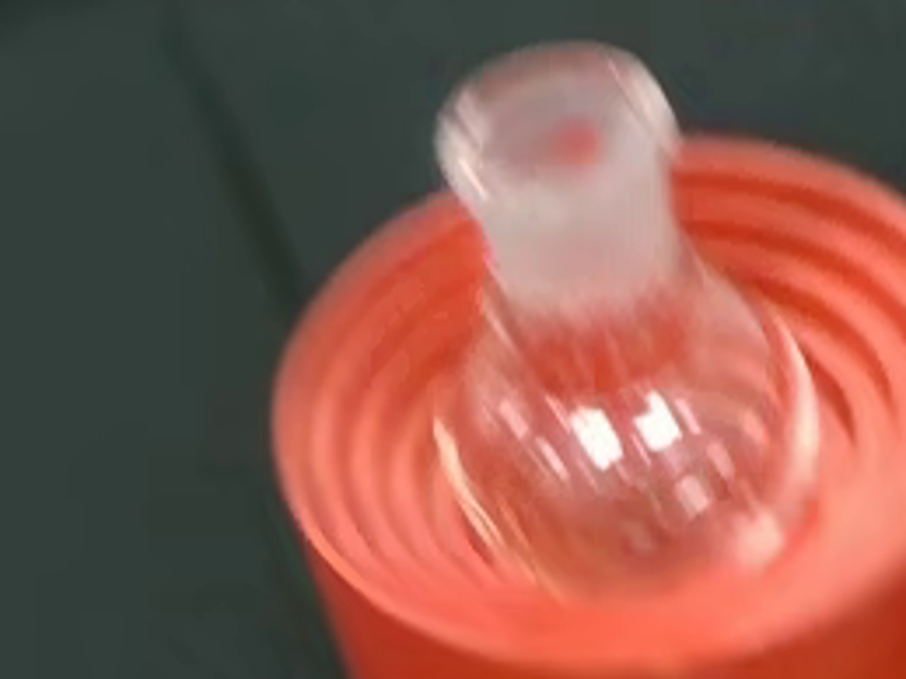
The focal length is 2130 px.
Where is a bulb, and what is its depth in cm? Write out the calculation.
Location: (624, 428)
Endpoints: (627, 57), (627, 589)
Apparent span = 589 - 57 = 532 px
Actual span ≈ 7.0 cm
Depth = focal length × actual span / apparent span = 2130 × 7.0 / 532 = 28.0 cm
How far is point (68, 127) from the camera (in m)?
0.44
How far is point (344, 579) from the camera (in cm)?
28.0
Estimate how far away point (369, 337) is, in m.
0.31
